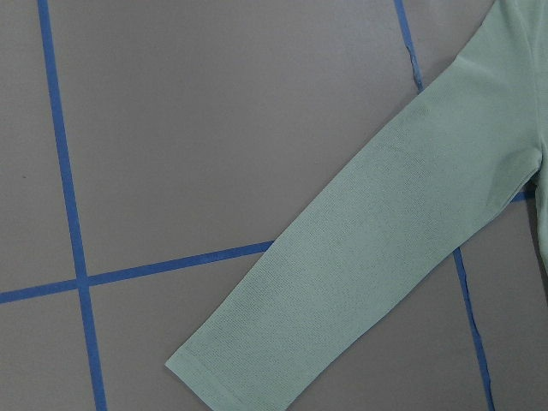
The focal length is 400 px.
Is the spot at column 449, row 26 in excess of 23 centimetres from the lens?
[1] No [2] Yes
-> 2
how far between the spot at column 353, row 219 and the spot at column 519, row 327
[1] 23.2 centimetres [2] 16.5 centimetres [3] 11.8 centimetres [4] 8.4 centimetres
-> 1
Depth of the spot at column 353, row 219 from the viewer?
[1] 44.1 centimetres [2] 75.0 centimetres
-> 1
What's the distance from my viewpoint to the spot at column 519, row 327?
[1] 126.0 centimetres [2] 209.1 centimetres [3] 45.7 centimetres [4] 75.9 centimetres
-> 3
